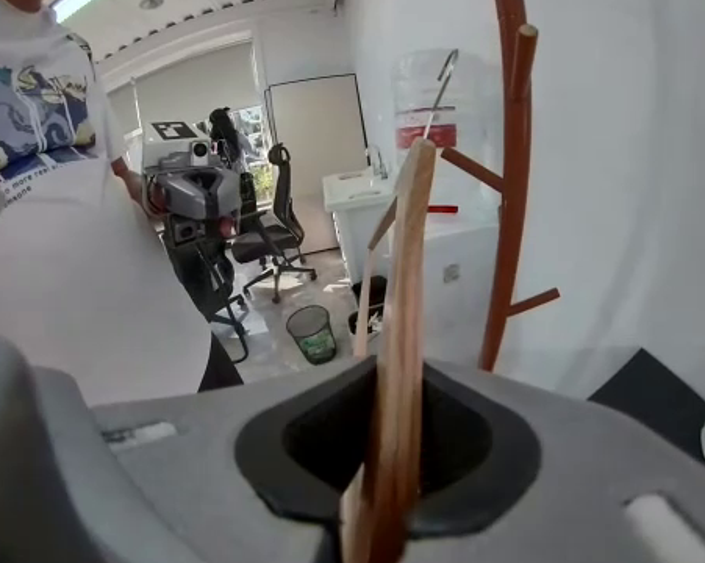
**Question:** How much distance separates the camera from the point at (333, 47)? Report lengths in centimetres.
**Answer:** About 192 cm from the camera.

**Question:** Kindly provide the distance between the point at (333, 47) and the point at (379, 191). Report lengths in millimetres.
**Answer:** Just about 2270 mm.

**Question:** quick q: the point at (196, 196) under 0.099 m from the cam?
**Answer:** No.

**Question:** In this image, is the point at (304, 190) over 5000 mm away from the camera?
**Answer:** No.

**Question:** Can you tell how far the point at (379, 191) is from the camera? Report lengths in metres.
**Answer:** Looks like 1.27 m.

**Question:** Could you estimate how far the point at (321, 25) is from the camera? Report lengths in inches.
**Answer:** I'd estimate 71 in.

